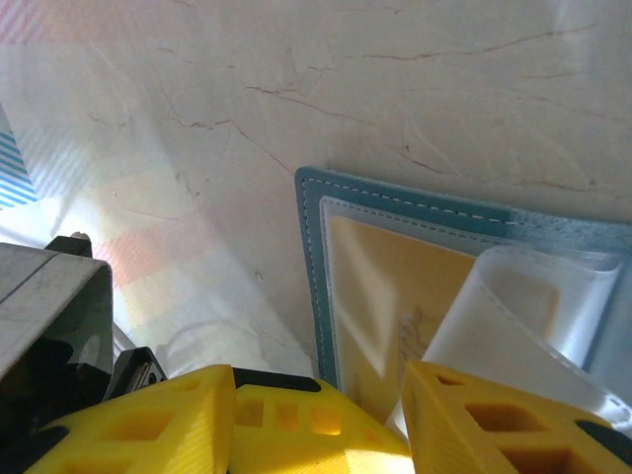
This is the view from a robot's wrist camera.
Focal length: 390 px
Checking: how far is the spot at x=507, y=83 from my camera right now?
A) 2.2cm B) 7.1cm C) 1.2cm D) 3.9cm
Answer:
B
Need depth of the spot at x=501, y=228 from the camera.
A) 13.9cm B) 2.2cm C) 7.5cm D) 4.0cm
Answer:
C
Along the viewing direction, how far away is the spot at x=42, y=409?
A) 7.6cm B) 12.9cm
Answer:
A
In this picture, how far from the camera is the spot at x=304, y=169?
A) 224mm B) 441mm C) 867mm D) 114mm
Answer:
D
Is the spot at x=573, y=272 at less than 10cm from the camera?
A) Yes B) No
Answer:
A
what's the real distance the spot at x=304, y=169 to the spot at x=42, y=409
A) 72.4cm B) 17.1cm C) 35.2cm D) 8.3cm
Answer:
D
